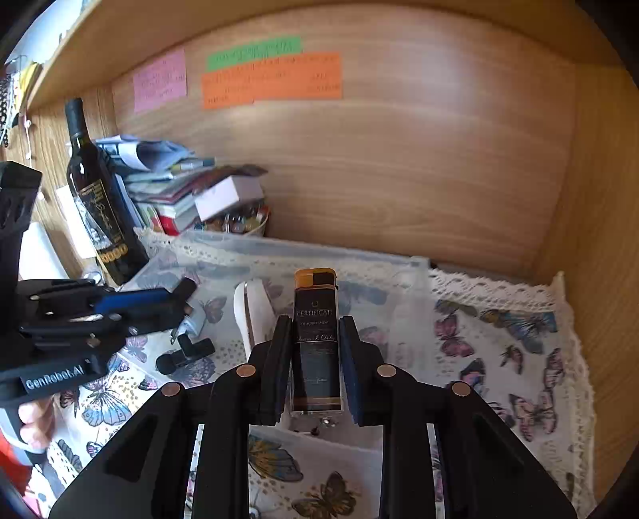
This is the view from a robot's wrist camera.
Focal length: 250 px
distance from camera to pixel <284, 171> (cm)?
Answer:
about 32.0cm
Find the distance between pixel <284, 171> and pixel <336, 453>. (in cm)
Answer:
about 32.5cm
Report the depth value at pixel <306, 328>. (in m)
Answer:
about 0.116m
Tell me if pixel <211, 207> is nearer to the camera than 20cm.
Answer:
no
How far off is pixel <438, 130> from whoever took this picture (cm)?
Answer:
about 22.7cm
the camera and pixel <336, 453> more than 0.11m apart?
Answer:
yes
